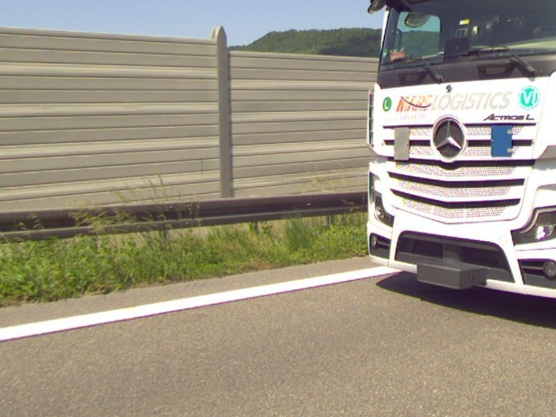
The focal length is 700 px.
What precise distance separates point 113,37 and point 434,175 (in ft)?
16.6

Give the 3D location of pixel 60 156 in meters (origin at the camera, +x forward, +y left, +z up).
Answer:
(9.17, 2.83, 0.65)

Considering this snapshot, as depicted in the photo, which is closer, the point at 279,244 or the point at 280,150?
the point at 279,244

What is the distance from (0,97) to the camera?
28.4 feet

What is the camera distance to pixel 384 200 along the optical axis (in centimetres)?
730

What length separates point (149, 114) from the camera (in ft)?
32.4

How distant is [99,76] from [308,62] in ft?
12.1

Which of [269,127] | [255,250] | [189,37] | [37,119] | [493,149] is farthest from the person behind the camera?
[269,127]

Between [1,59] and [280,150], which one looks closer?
[1,59]

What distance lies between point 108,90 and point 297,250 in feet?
11.1

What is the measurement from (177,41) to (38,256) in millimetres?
4210

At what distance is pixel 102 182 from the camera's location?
9541 mm

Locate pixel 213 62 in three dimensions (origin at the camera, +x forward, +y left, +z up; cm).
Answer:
(1043, 98, 212)

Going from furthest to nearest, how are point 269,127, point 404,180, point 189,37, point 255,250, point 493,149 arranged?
1. point 269,127
2. point 189,37
3. point 255,250
4. point 404,180
5. point 493,149

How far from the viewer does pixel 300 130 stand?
1157cm

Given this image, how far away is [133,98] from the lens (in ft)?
31.8

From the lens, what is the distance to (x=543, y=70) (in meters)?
5.60

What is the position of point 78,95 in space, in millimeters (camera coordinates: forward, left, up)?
(9219, 2636, 1433)

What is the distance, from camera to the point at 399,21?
286 inches

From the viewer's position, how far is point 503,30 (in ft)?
24.4

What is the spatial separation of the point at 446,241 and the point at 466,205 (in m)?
0.45

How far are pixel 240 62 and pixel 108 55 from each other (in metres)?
2.16

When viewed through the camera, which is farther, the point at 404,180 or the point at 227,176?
the point at 227,176
